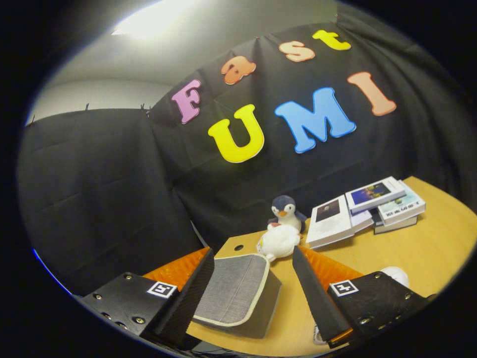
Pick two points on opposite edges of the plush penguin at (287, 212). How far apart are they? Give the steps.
Actual size ≈ 13.9 cm
Edges: (272, 211), (304, 215)
Size in pixels = √((304 − 272)² + (215 − 211)²) = 32 px
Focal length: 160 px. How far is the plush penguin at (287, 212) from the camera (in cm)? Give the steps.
Distance from the camera = focal length × actual size / size in pixels = 160 × 13.9 / 32 = 69.5 cm
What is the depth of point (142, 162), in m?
0.913
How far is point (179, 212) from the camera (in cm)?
108.7
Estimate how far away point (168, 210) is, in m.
1.003
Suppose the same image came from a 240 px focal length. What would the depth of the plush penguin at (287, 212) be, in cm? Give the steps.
Distance from the camera = focal length × actual size / size in pixels = 240 × 13.9 / 32 = 104.2 cm
